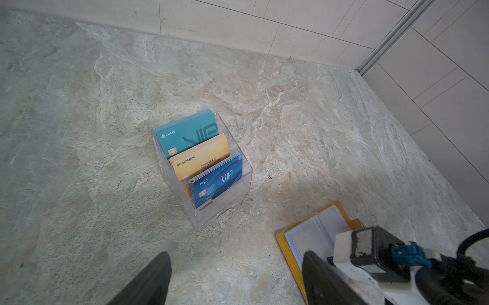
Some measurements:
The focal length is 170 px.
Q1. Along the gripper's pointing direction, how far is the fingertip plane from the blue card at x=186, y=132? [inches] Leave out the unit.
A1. 6.3

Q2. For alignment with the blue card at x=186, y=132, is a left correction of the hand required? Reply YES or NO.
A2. YES

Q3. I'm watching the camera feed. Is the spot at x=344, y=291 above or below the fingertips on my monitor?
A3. below

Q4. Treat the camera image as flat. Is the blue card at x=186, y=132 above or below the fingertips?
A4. above

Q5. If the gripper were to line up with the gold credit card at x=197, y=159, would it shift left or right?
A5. left

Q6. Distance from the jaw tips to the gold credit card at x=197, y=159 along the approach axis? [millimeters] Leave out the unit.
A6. 144

